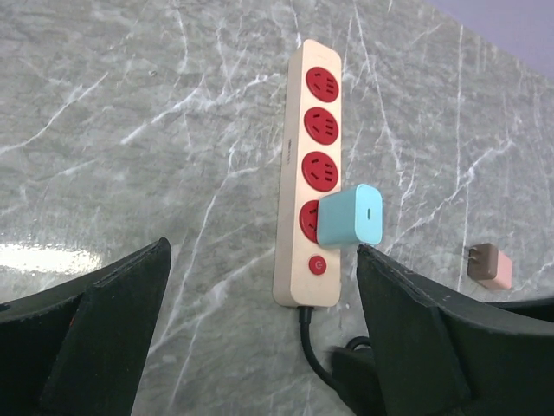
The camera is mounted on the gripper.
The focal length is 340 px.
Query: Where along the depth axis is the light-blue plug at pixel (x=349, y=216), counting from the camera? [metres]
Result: 0.239 metres.
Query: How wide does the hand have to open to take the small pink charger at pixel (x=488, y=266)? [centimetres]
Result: 5.3 centimetres.
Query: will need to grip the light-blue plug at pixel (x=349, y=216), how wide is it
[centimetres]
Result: 4.9 centimetres.
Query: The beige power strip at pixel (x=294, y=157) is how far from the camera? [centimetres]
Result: 28.9 centimetres.
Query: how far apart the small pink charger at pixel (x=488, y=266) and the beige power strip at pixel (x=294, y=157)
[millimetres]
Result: 262 millimetres.
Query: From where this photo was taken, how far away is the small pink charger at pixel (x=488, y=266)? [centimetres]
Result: 37.6 centimetres.
